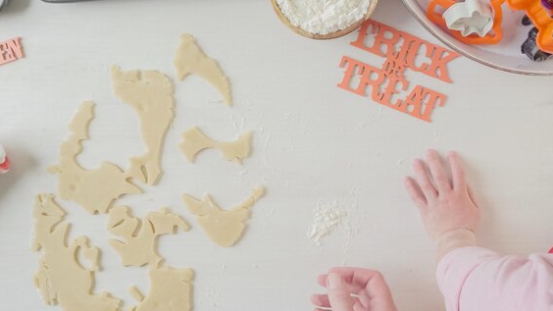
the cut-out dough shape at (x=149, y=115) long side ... 14.3 cm
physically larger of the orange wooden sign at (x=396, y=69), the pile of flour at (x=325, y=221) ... the orange wooden sign
